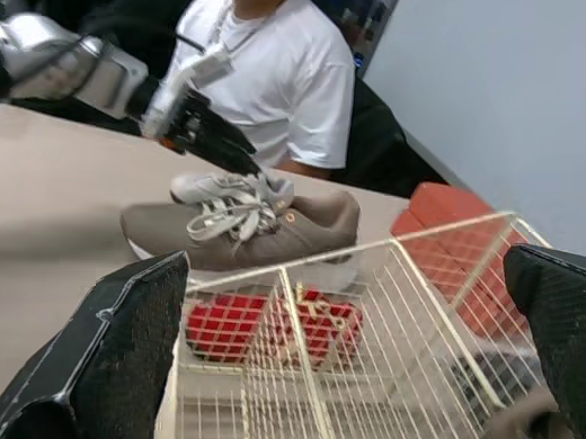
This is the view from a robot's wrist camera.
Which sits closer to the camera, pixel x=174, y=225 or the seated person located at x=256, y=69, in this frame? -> pixel x=174, y=225
